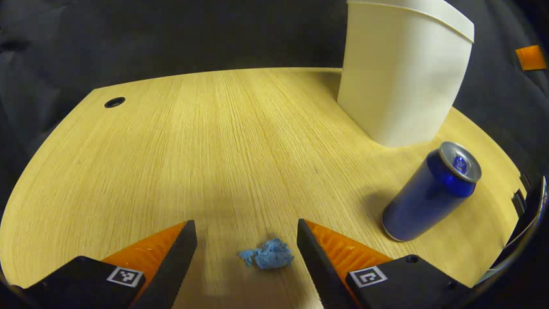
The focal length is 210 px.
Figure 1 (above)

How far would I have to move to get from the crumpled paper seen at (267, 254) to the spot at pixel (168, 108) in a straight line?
13 inches
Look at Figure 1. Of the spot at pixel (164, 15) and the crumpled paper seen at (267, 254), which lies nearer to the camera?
the crumpled paper seen at (267, 254)
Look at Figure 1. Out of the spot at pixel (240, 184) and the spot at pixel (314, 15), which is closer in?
the spot at pixel (240, 184)
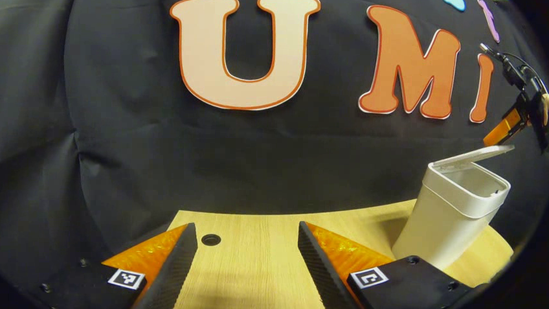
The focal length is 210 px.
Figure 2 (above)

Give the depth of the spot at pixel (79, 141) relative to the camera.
12 inches
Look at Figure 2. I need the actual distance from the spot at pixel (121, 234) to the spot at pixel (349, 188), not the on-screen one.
26 inches
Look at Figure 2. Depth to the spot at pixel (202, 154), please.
19 inches
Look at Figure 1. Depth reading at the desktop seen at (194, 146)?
11 inches
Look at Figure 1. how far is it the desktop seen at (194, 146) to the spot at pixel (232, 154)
2 inches
